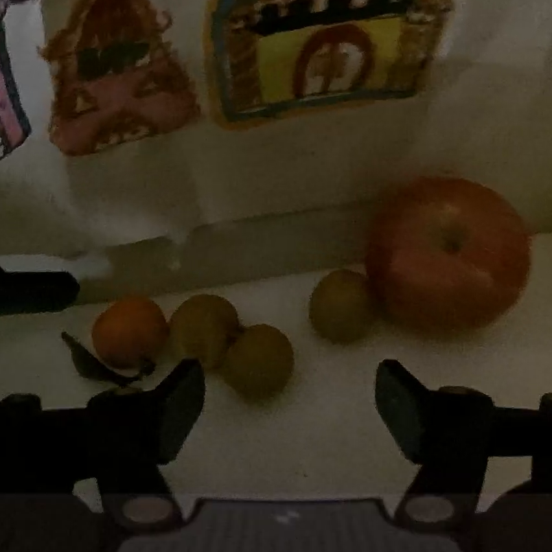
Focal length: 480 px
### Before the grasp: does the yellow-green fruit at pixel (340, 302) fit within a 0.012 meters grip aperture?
No.

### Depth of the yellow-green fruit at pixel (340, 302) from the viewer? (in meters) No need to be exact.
Approx. 0.20 meters.

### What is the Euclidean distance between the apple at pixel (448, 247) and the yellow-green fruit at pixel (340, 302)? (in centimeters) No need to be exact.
Approx. 5 centimeters.

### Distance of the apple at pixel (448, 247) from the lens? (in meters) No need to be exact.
Approx. 0.18 meters.

